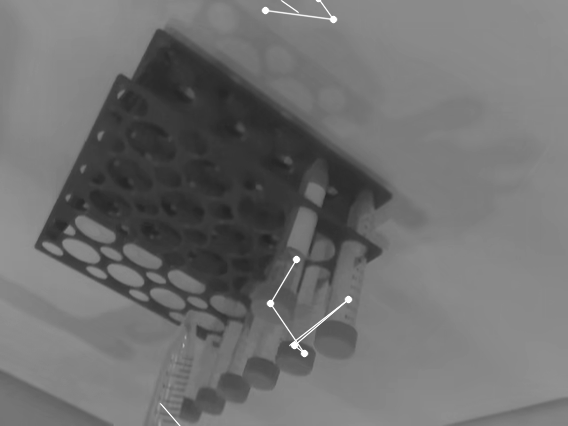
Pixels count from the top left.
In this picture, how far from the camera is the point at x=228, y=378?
34.7 centimetres
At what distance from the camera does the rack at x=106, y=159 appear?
31.9 centimetres
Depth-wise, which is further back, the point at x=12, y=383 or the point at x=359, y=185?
The point at x=12, y=383
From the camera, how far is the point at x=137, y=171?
33.2 centimetres
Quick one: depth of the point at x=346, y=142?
32.3 centimetres
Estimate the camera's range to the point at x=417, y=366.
48.2 centimetres
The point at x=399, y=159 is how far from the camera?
32.1 centimetres
